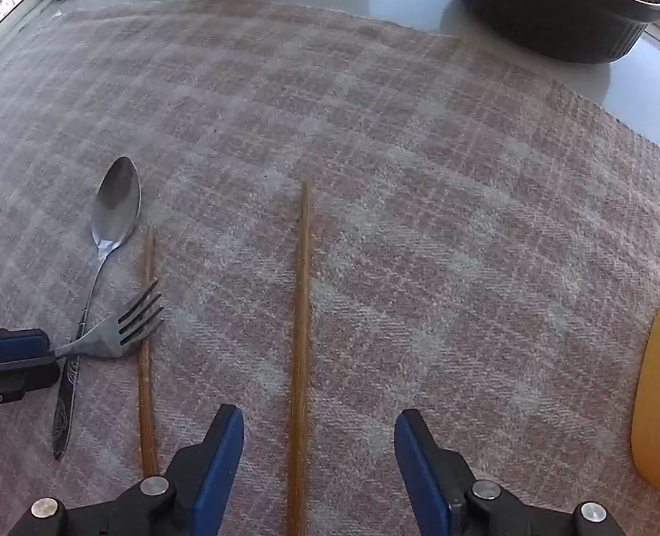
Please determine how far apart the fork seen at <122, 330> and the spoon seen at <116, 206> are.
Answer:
about 2.8 inches
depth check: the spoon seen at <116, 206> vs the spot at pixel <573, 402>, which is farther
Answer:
the spoon seen at <116, 206>
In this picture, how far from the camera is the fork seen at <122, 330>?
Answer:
about 6.4 inches
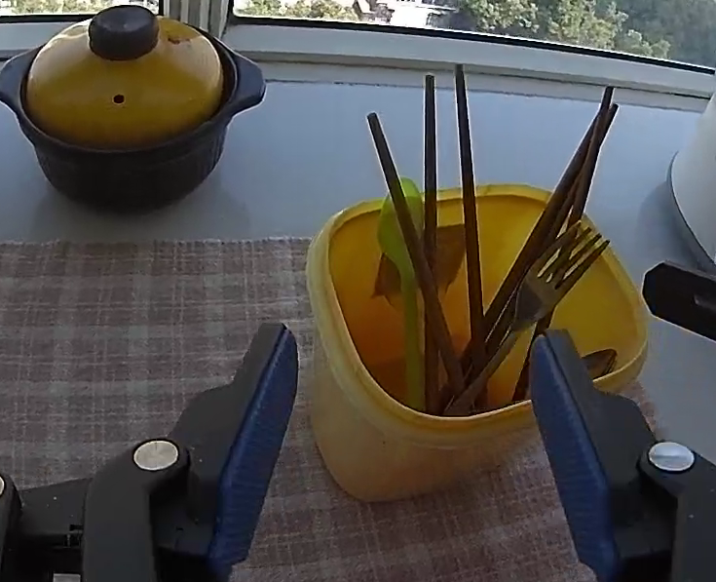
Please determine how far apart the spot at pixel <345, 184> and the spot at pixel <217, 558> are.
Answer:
about 16.6 inches
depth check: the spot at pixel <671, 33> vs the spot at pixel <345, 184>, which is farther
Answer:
the spot at pixel <671, 33>
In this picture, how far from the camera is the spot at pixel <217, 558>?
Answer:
about 2.8 inches
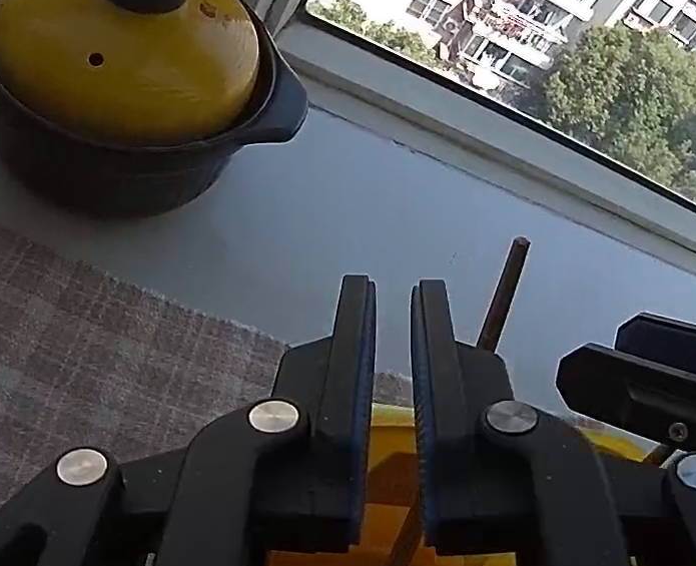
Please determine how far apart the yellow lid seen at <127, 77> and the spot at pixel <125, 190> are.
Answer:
about 2.3 inches
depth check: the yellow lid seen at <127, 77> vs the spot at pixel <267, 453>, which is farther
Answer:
the yellow lid seen at <127, 77>
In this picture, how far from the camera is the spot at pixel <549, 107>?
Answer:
about 19.3 inches
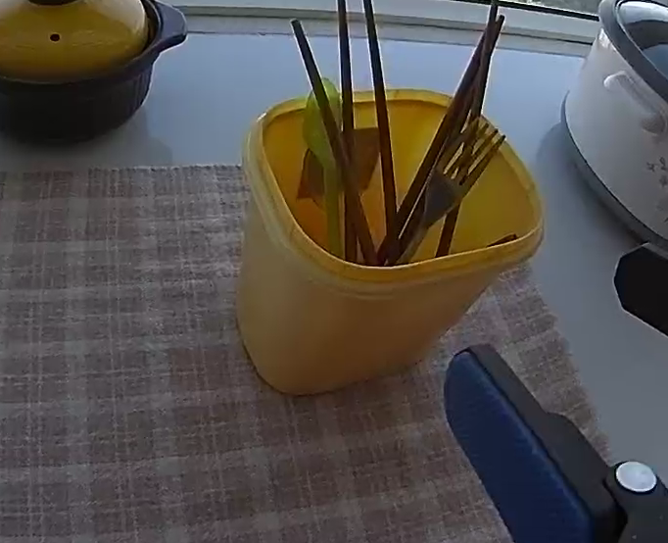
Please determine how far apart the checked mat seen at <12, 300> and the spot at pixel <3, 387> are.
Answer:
about 2.4 inches
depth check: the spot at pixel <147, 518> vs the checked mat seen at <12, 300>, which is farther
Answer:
the checked mat seen at <12, 300>
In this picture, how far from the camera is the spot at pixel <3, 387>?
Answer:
about 11.9 inches
